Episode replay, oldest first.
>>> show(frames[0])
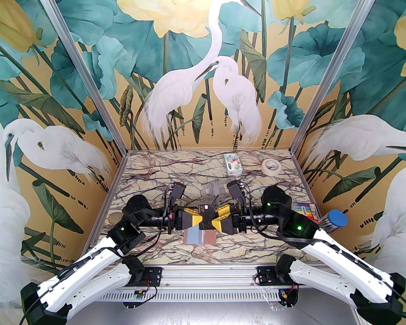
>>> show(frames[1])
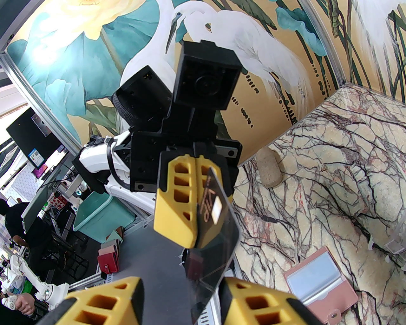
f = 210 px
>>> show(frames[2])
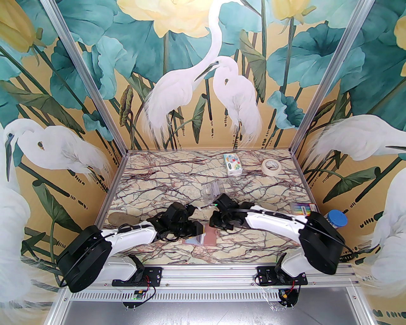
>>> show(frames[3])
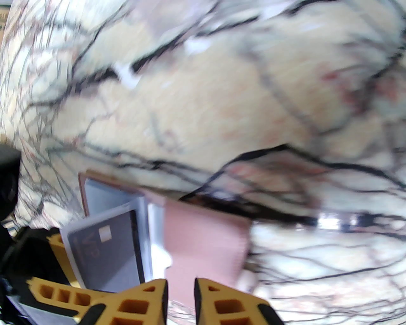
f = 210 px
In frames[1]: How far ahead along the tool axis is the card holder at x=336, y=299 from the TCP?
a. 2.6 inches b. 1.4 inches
b.
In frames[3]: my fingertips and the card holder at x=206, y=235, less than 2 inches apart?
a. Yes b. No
a.
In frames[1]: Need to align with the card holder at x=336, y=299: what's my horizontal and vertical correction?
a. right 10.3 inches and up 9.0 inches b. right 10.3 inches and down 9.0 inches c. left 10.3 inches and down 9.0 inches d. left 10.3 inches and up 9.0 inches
b.
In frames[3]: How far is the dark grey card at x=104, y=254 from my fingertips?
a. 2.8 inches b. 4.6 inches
a.
